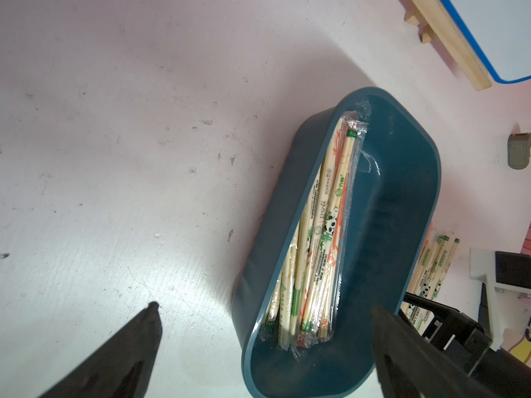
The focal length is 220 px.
Q: lateral offset of the dark teal storage box @ (398, 180) from the end effector's fingertips. [centimeters] Return JSON. Positive means left.
Answer: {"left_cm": -16.1}
